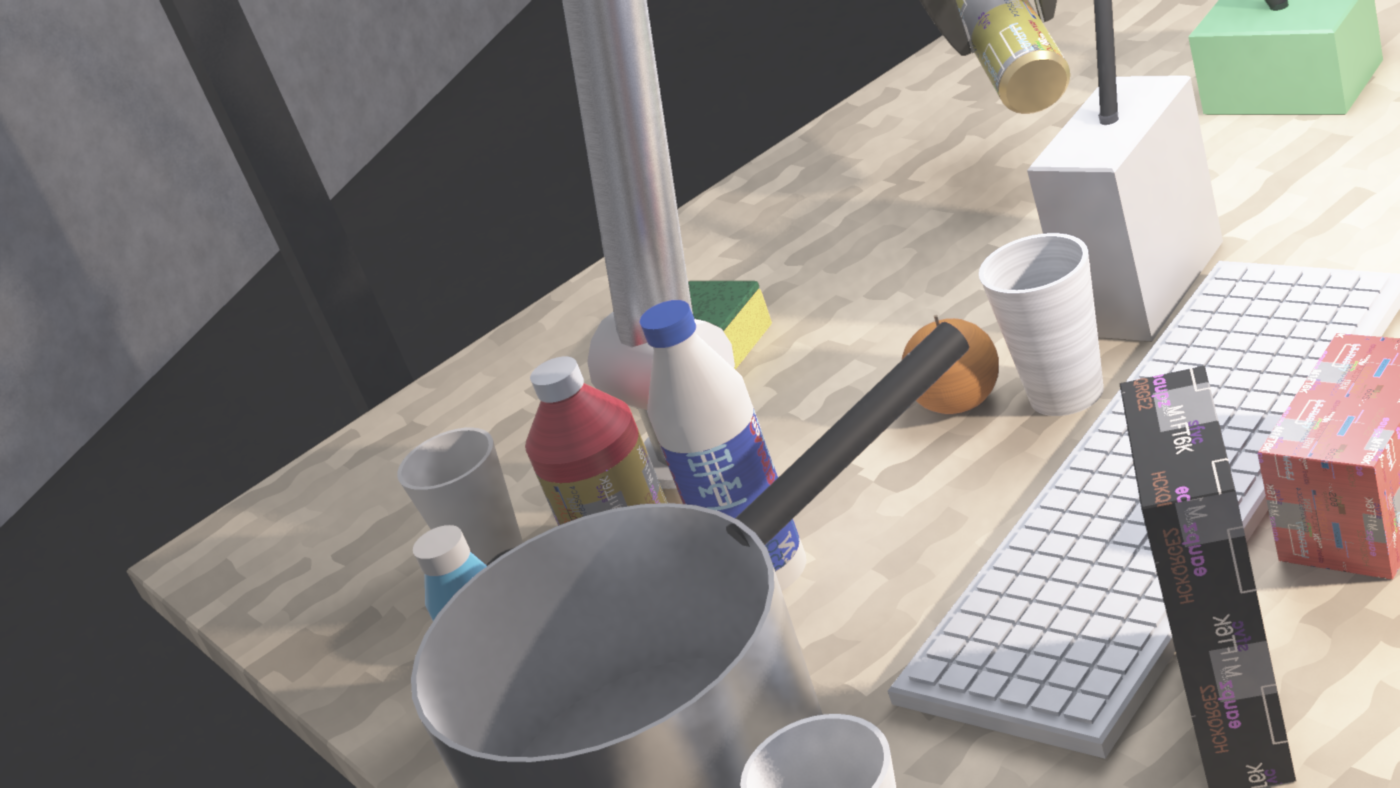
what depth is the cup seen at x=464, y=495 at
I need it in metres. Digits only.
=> 1.250
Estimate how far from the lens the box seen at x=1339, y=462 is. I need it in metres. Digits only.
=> 1.007
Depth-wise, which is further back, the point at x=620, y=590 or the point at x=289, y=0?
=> point at x=289, y=0
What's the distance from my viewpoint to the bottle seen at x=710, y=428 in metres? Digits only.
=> 1.123
